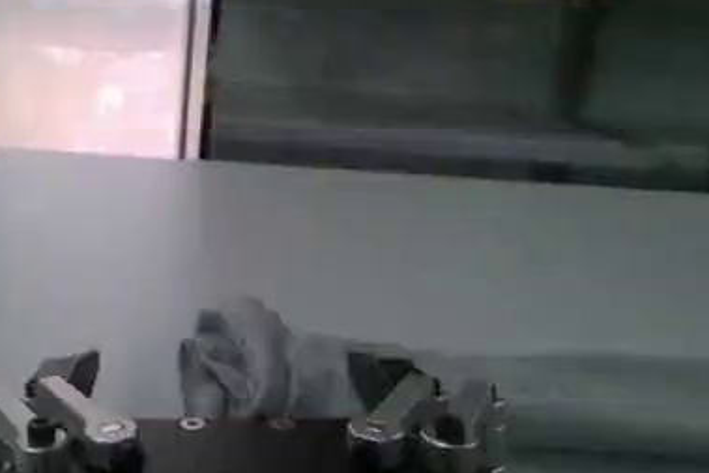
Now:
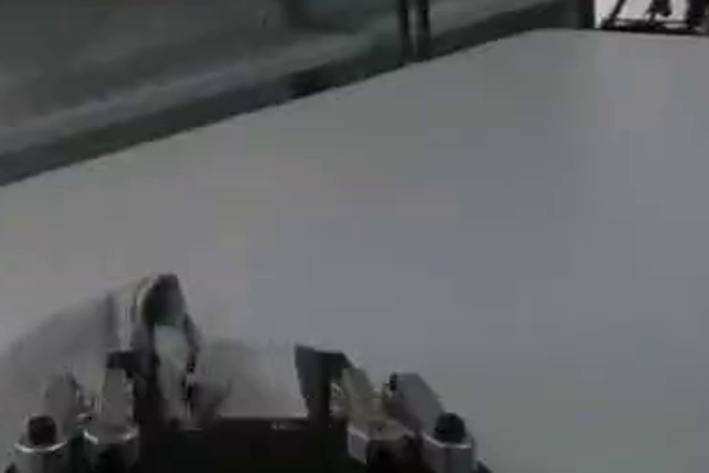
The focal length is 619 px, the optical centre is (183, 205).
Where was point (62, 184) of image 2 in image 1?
[465, 190]
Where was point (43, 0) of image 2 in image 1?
[339, 20]
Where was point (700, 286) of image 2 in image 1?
out of view
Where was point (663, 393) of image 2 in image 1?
out of view
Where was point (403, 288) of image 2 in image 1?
out of view
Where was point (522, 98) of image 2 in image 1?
out of view
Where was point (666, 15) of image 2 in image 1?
out of view
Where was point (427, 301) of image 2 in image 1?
out of view
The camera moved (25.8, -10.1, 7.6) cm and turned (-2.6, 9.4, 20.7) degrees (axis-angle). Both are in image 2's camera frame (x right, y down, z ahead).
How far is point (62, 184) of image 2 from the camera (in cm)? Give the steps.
Match in image 1: (465, 190)
Lens distortion: small
With the camera's turn undone = (465, 190) rotated by (2.6, -9.4, -20.7) degrees = (326, 88)
Disparity in x = 326 - 62 = 264 px
Pixels from centre = 326 - 183 = 143 px
Depth = (focal length * move right - pixels from centre * move ahead) / disparity = (619 * 25.8 - 143 * 7.6) / 264 = (15970.2 - 1086.8) / 264 = 14883.4 / 264 = 56.4 cm
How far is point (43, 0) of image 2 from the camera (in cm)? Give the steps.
Match in image 1: (339, 20)
Lens distortion: small
With the camera's turn undone = (339, 20) rotated by (2.6, -9.4, -20.7) degrees = (159, -32)
Disparity in x = 159 - 43 = 116 px
Pixels from centre = 159 - 183 = -24 px
Depth = (focal length * move right - pixels from centre * move ahead) / disparity = (619 * 25.8 - (-24) * 7.6) / 116 = (15970.2 - (-182.4)) / 116 = 16152.6 / 116 = 139.2 cm
